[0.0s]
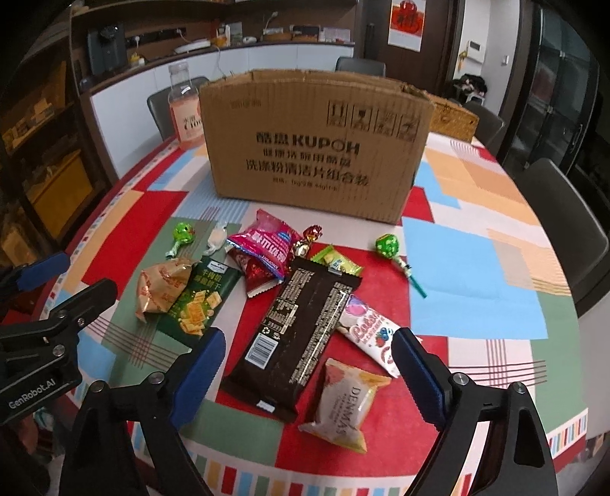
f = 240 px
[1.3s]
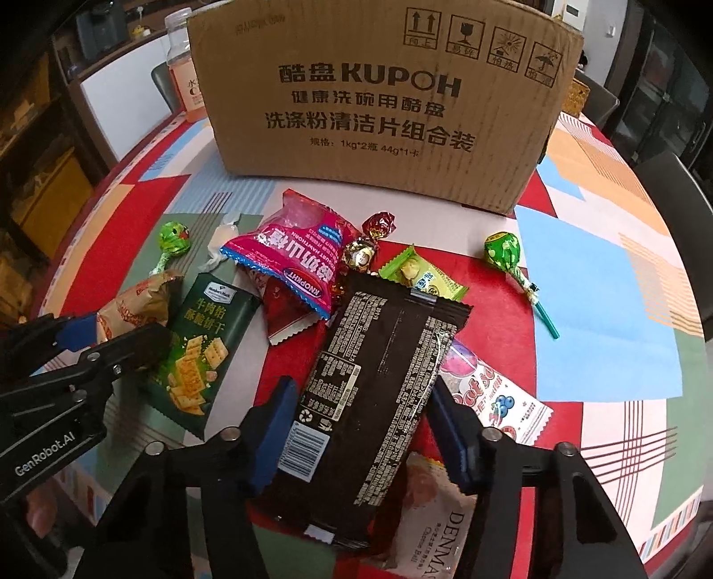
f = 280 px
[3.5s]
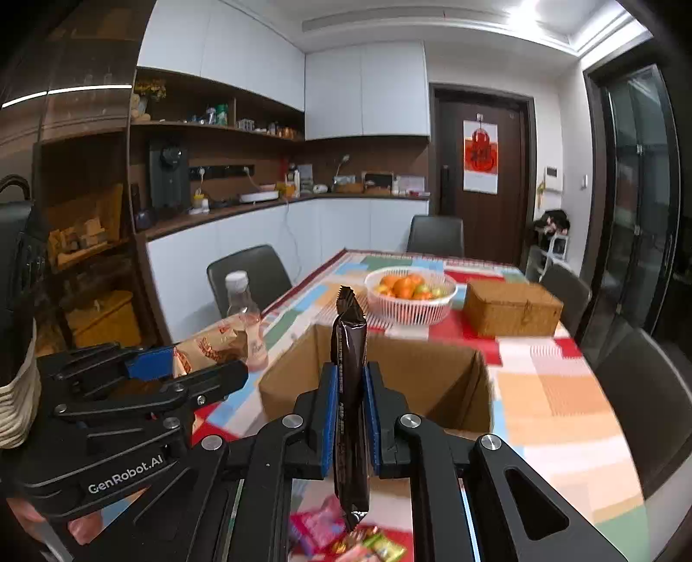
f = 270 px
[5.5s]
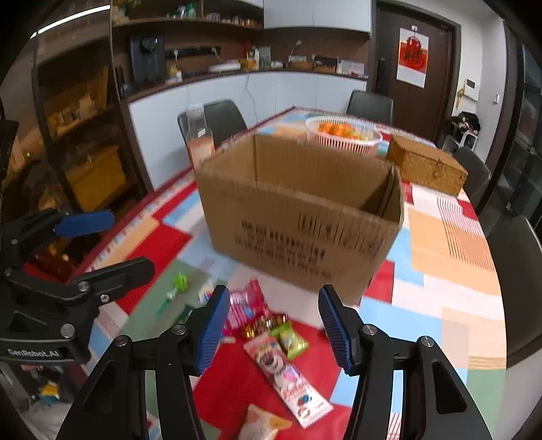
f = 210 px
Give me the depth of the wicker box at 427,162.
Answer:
~43.6 centimetres.
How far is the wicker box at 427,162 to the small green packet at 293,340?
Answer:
~55.3 centimetres.
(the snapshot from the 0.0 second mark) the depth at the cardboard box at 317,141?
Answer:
~20.1 centimetres.
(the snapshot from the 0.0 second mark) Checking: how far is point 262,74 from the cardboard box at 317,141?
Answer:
~18.6 centimetres.
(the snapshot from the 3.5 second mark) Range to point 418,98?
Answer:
~152.8 centimetres.
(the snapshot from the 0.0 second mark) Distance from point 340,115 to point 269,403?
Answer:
~23.6 centimetres.
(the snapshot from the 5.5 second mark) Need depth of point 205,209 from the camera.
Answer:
~26.1 centimetres.
